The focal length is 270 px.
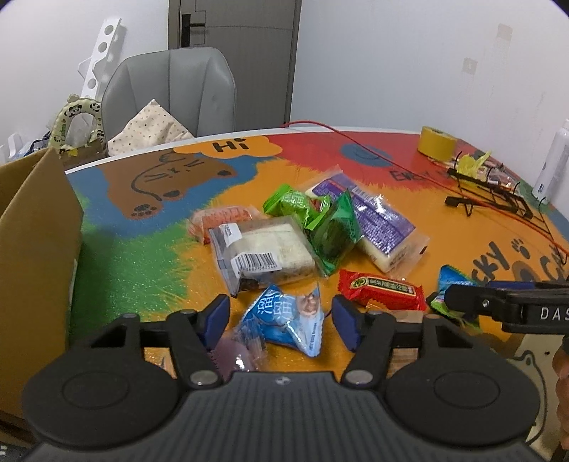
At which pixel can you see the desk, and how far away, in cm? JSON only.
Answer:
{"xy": [249, 185], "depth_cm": 30.6}

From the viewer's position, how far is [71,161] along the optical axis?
3.695ft

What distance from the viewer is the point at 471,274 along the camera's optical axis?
221 millimetres

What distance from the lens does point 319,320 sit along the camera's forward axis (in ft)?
0.468

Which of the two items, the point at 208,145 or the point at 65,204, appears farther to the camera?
the point at 208,145

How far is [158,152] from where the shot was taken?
367 millimetres

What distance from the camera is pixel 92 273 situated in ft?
0.612

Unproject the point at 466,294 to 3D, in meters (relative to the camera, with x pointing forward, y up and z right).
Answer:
(0.144, -0.038, 0.124)

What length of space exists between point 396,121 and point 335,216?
1.034 metres

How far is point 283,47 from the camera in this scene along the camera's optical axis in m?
1.518

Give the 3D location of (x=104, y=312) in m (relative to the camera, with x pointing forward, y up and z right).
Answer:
(0.162, -0.057, -0.134)

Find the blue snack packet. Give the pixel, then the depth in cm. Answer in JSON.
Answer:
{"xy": [285, 322], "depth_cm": 14.3}

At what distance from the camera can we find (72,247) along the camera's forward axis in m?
0.162

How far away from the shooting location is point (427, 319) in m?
0.090

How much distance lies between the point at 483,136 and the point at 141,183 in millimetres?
939

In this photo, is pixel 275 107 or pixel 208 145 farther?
pixel 275 107

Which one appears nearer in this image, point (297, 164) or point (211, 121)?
point (297, 164)

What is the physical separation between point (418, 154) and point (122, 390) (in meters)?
0.551

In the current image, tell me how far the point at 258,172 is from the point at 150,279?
0.638ft
